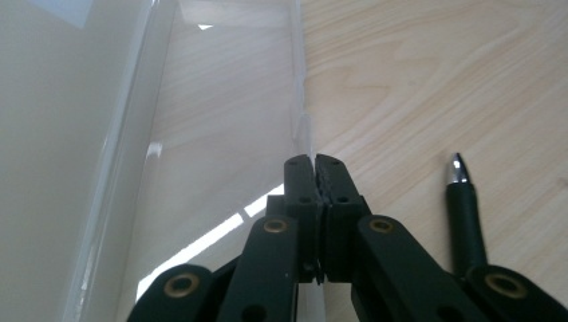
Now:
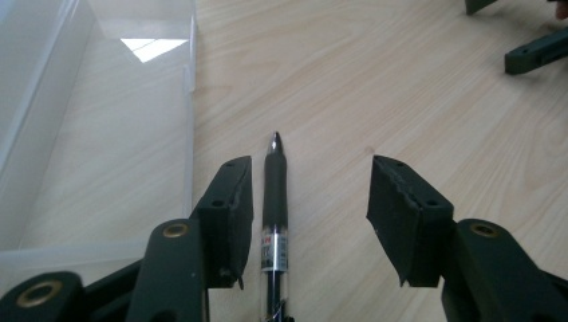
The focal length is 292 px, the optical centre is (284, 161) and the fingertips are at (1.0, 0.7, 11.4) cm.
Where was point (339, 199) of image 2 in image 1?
[535, 245]
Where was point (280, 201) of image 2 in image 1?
[478, 244]
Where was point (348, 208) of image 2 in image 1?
[548, 259]
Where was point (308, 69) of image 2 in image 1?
[474, 69]
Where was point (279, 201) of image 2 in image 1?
[477, 244]
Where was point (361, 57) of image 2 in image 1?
[535, 56]
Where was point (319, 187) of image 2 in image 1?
[508, 226]
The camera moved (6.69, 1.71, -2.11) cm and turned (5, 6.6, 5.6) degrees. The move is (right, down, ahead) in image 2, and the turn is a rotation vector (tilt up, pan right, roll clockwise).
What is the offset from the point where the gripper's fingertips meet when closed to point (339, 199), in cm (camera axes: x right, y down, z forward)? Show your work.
Same point in image 1: (535, 245)
Lens distortion: small
Corrected for the turn = (535, 245) rotated by (-5, -6.6, -5.6) degrees = (494, 243)
Disparity in x = 494 - 339 = 155 px
Pixels from centre = 494 - 284 = 210 px
Depth = (focal length × move right - pixels from centre × move ahead) / disparity = (292 × 6.69 - 210 × (-2.11)) / 155 = (1953.48 - (-443.1)) / 155 = 2396.58 / 155 = 15.5 cm
Right of the camera = (x - centre x) × depth / focal length = (339 - 284) × 15.5 / 292 = 2.9 cm
Down from the camera = (y - centre y) × depth / focal length = (199 - 161) × 15.5 / 292 = 2.0 cm
Offset = (right, down, depth) - fingertips = (2.9, 2.0, 15.5) - (1.0, 0.7, 11.4) = (1.9, 1.3, 4.1) cm
Between the fingers? no
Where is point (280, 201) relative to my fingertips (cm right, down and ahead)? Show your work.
Same point in image 1: (478, 244)
Lens distortion: small
Corrected for the turn = (478, 244) rotated by (-5, -6.6, -5.6) degrees = (445, 248)
Disparity in x = 445 - 280 = 165 px
Pixels from centre = 445 - 284 = 161 px
Depth = (focal length × move right - pixels from centre × move ahead) / disparity = (292 × 6.69 - 161 × (-2.11)) / 165 = (1953.48 - (-339.71)) / 165 = 2293.19 / 165 = 13.9 cm
Right of the camera = (x - centre x) × depth / focal length = (280 - 284) × 13.9 / 292 = -0.2 cm
Down from the camera = (y - centre y) × depth / focal length = (201 - 161) × 13.9 / 292 = 1.9 cm
Offset = (right, down, depth) - fingertips = (-0.2, 1.9, 13.9) - (1.0, 0.7, 11.4) = (-1.2, 1.2, 2.5) cm
Between the fingers? no
